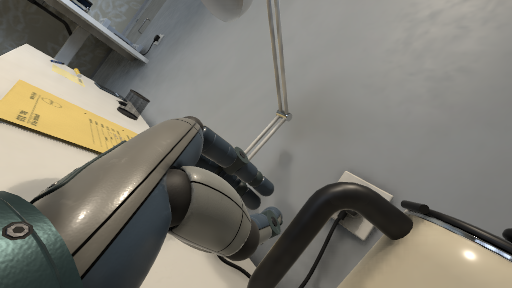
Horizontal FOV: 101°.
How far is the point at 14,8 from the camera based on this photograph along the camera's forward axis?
187.1 centimetres

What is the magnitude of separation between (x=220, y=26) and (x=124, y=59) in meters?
1.326

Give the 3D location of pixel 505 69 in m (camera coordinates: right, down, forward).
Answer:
(0.378, -0.113, 0.320)

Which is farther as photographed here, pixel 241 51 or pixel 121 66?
pixel 121 66

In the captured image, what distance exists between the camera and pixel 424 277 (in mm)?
136

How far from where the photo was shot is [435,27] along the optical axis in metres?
0.407

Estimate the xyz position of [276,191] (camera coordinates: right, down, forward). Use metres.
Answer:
(0.044, 0.102, 0.455)

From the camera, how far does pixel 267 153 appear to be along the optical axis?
1.681 feet

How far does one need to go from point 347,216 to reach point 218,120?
0.473m

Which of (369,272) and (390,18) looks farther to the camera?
(390,18)

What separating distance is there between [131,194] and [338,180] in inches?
15.10

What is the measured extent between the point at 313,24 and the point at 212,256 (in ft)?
2.101

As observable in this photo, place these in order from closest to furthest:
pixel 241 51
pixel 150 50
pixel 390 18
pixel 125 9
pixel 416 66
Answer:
pixel 416 66 < pixel 390 18 < pixel 241 51 < pixel 150 50 < pixel 125 9

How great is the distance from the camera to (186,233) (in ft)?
0.265

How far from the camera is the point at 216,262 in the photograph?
1.083 feet

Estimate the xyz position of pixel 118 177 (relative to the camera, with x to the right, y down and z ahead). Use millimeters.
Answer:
(-41, 10, 64)

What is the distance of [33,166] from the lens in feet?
0.889

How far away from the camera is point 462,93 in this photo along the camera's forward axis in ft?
1.109

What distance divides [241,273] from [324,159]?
0.254 m

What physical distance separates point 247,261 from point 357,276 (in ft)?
0.867

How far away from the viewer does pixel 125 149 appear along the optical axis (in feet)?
0.254

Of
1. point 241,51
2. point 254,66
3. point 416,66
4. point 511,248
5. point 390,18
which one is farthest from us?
point 241,51
